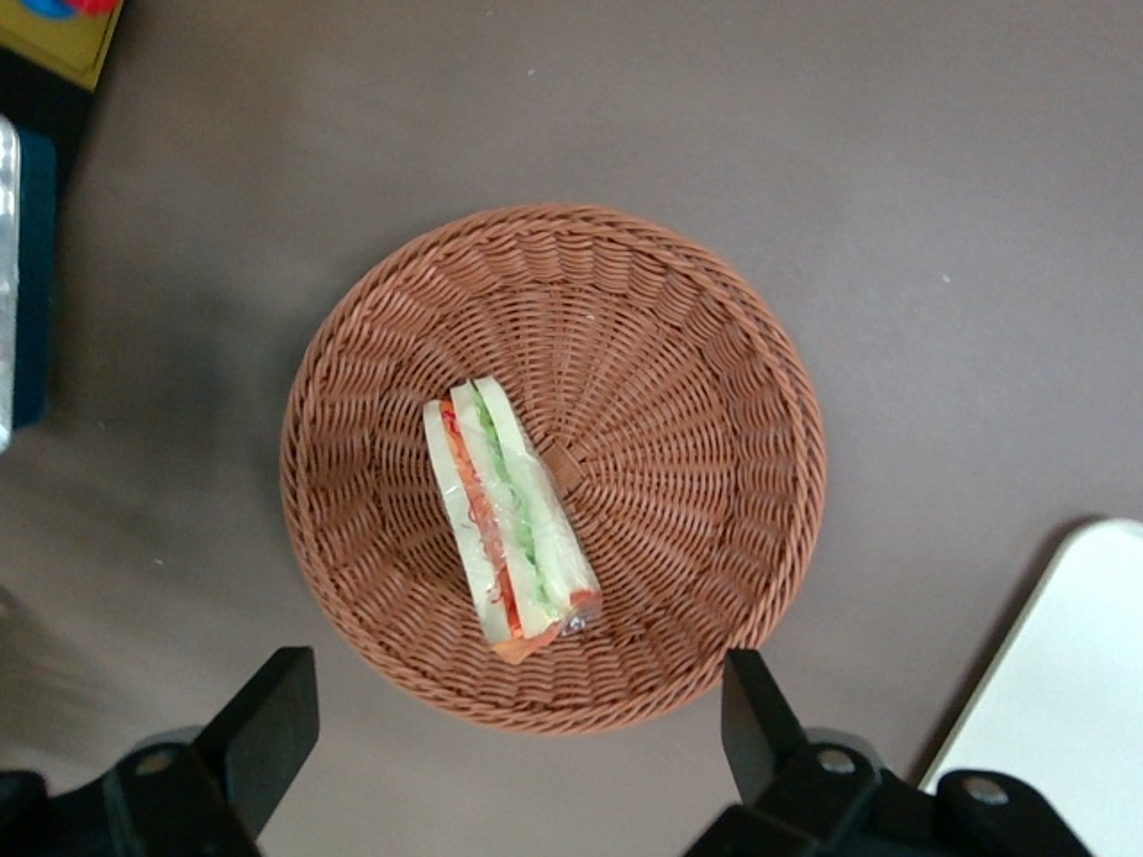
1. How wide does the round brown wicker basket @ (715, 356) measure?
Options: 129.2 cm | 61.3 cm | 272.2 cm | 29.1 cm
29.1 cm
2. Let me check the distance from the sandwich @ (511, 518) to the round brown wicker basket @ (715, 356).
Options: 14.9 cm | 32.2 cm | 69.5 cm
14.9 cm
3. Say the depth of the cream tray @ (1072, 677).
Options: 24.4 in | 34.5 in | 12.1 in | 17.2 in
17.2 in
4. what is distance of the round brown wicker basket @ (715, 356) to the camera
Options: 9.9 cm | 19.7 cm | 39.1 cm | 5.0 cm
39.1 cm
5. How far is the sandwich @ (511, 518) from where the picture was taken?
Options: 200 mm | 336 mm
336 mm
